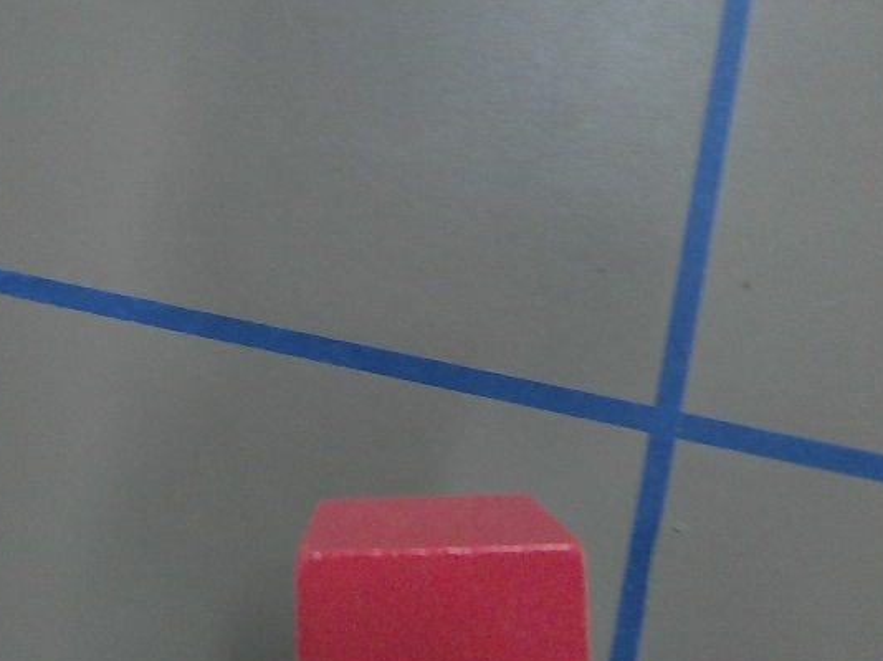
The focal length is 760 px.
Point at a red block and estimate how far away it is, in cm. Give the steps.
Location: (443, 603)
Edge pixels: (298, 603), (586, 603)
Apparent size = 586 - 298 = 288 px
Actual size ≈ 5.0 cm
Depth = focal length × actual size / apparent size = 760 × 5.0 / 288 = 13.2 cm
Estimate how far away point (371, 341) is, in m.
0.296
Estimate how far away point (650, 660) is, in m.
0.284
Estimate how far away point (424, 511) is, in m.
0.159
